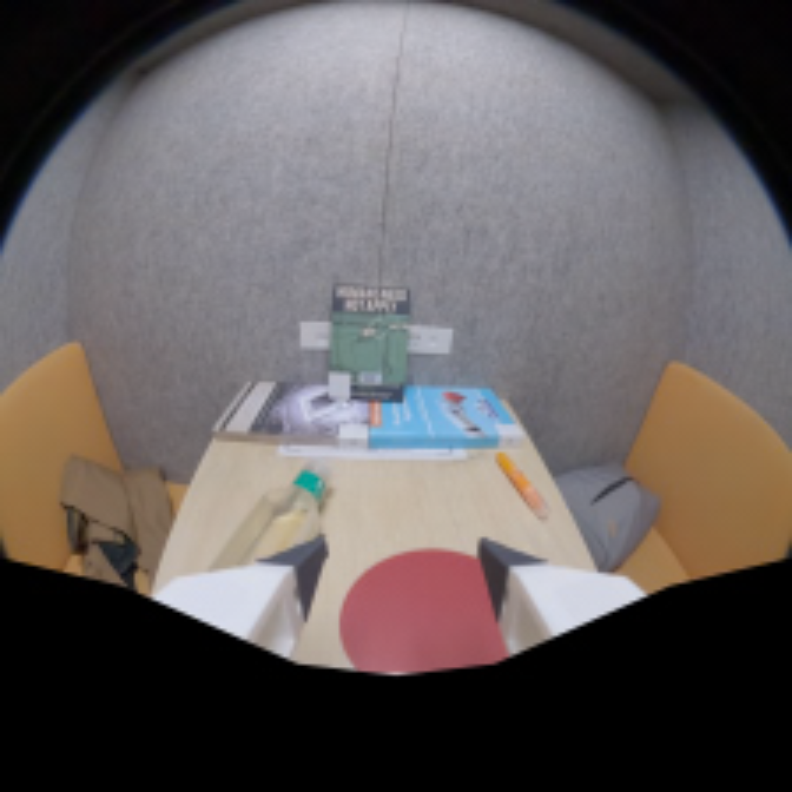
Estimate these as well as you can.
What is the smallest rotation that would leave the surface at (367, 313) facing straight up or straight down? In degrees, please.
Roughly 73 deg.
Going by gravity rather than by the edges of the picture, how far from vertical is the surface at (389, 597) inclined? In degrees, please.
Roughly 89 deg.
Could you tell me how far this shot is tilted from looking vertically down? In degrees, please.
Roughly 64 deg.
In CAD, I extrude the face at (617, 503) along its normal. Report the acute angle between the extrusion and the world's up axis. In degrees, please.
Roughly 12 deg.
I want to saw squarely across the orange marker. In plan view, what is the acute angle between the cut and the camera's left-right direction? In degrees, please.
Roughly 18 deg.
